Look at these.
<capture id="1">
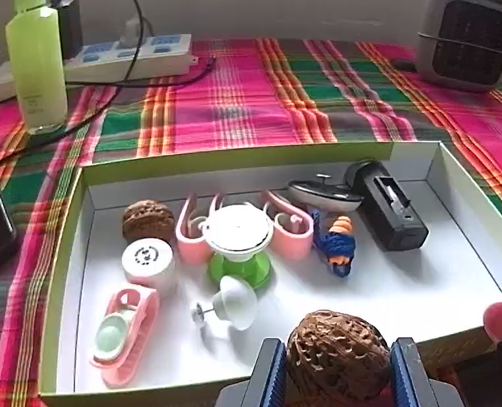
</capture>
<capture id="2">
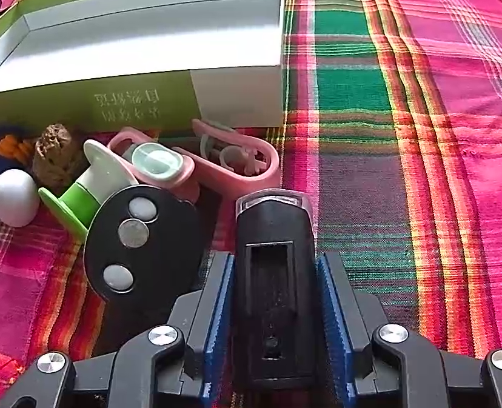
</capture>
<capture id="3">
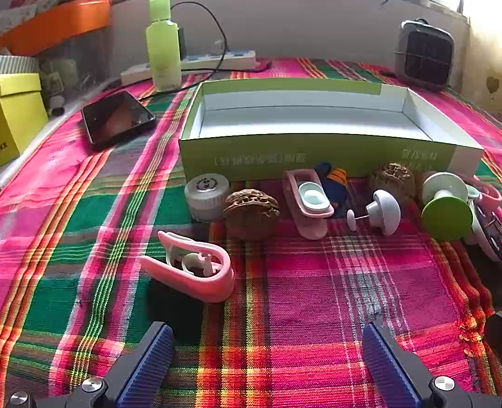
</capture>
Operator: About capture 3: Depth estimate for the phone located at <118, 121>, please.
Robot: about 291 millimeters
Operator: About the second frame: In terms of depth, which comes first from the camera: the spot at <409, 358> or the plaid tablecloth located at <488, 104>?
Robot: the spot at <409, 358>
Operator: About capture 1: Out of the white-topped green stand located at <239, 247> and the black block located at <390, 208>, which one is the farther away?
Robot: the black block
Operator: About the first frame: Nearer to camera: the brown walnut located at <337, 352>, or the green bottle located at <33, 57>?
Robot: the brown walnut
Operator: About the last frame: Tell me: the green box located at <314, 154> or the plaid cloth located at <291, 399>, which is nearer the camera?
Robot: the plaid cloth
